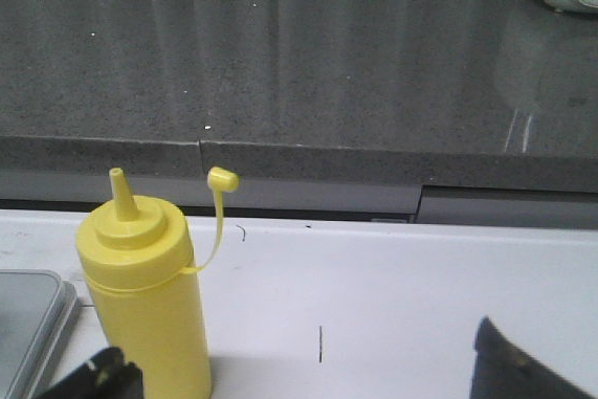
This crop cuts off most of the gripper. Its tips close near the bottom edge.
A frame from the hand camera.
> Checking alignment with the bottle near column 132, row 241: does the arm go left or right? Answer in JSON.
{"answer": "left"}
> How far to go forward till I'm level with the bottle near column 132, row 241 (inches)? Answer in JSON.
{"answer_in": 6.1}
